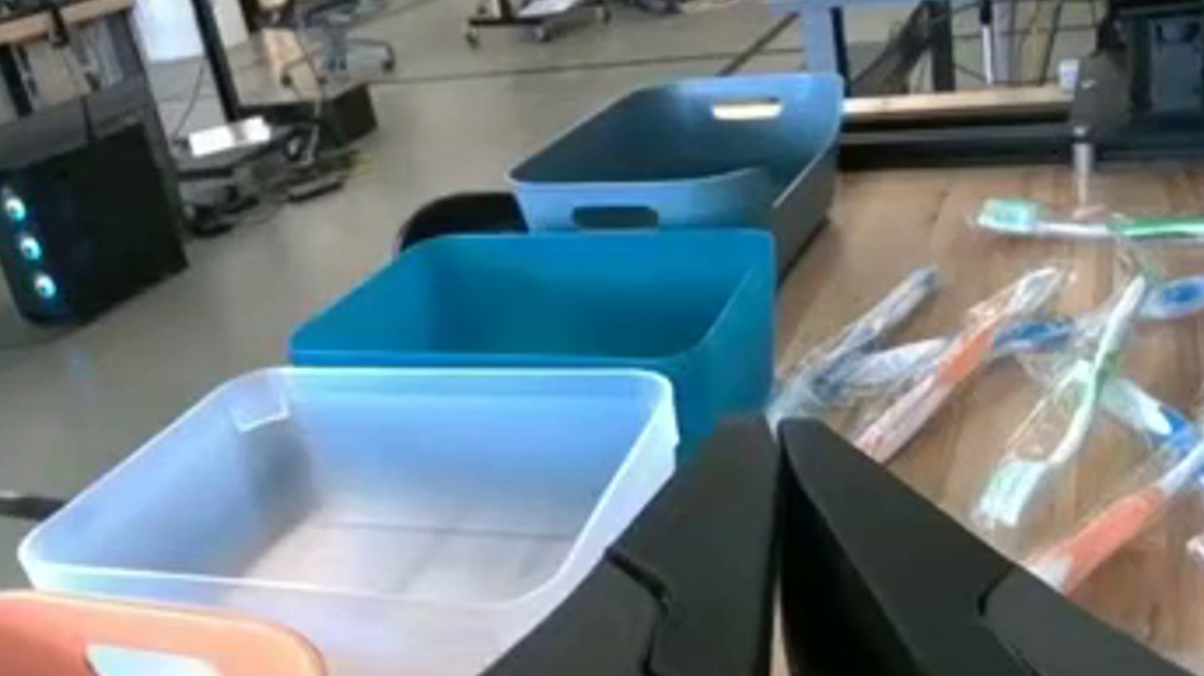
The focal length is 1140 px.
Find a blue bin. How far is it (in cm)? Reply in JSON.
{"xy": [554, 299], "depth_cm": 55.7}
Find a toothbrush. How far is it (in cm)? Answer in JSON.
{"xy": [1072, 558], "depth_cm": 36.3}
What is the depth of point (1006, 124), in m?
0.80
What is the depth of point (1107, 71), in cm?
80.8
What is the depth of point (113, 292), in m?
3.46
